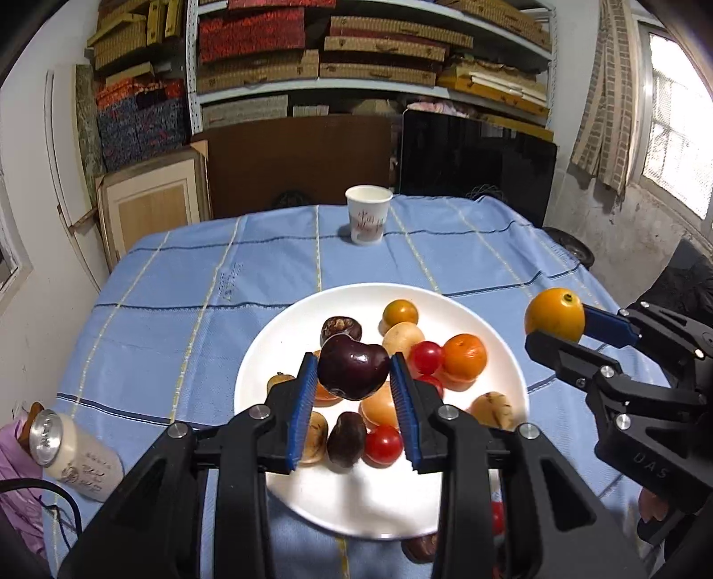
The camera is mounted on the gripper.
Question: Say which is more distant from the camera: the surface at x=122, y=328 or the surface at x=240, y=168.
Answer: the surface at x=240, y=168

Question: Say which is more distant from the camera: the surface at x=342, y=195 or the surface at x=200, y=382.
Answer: the surface at x=342, y=195

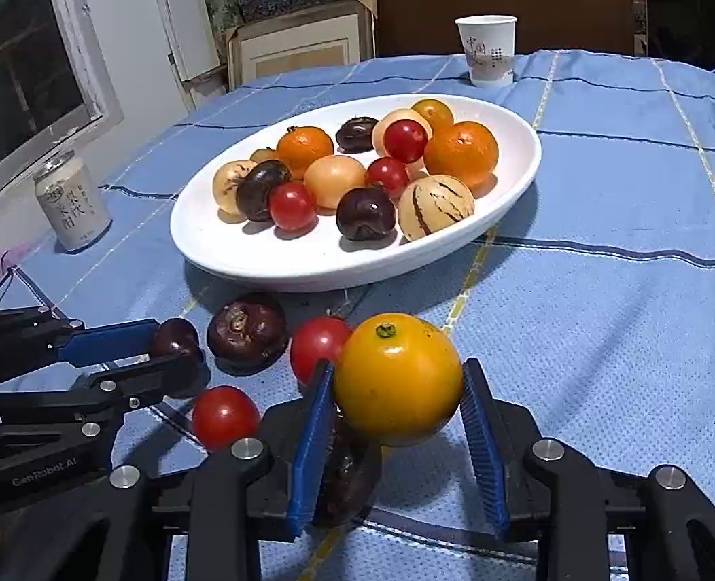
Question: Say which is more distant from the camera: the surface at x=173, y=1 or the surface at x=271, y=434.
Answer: the surface at x=173, y=1

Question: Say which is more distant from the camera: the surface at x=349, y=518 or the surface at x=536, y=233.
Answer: the surface at x=536, y=233

